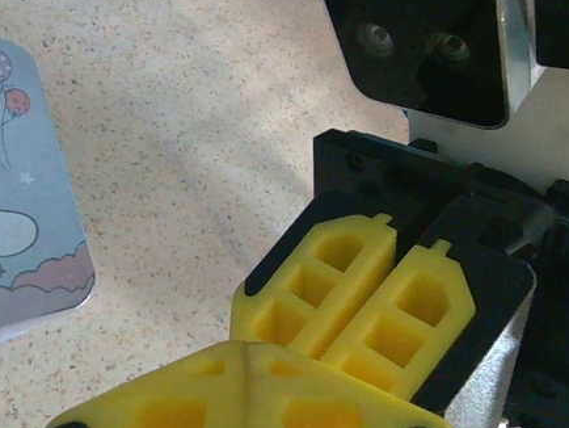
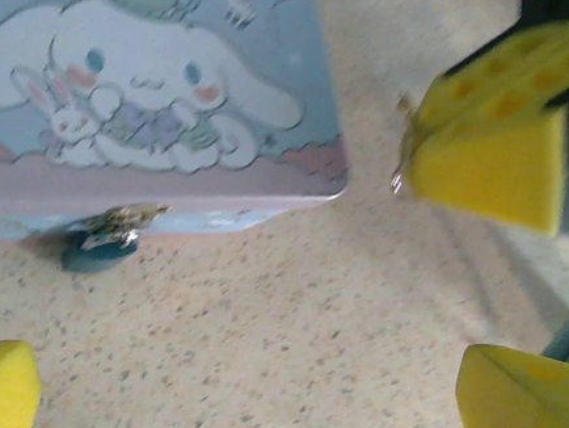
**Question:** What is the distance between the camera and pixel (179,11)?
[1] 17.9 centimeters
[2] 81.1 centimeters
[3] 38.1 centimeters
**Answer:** 1

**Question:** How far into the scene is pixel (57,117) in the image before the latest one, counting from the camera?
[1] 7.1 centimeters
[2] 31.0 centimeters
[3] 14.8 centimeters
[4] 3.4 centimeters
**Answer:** 2

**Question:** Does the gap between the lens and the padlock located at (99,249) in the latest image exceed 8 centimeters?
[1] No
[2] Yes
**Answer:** 2

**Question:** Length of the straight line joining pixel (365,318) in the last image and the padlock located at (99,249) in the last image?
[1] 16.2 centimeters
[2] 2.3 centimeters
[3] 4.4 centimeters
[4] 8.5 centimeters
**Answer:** 1

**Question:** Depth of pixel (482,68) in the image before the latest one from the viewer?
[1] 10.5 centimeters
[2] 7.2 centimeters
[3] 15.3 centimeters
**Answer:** 1

